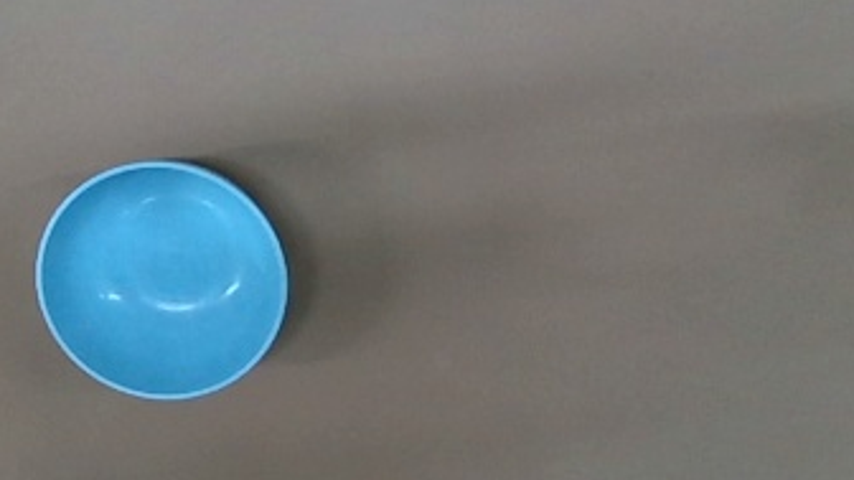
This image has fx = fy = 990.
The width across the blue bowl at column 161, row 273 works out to 136 mm.
